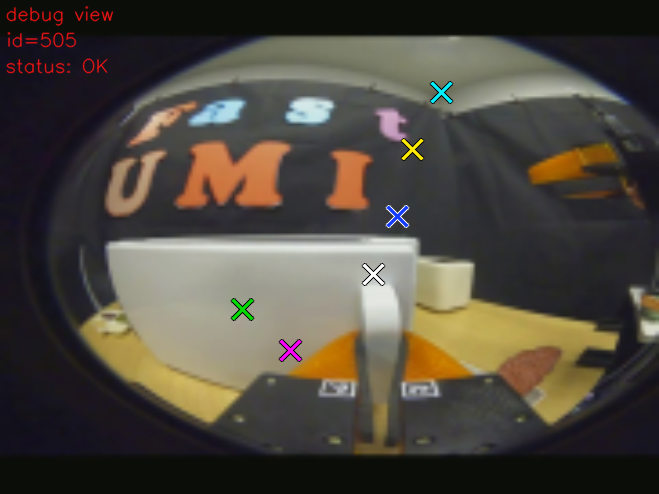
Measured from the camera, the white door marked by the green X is 15.1 cm away.
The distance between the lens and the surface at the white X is 14.3 cm.
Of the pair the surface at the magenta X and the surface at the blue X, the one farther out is the surface at the blue X.
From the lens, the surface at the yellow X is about 89.1 cm away.
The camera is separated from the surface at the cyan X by 125.9 cm.
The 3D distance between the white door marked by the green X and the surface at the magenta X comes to 5.1 cm.
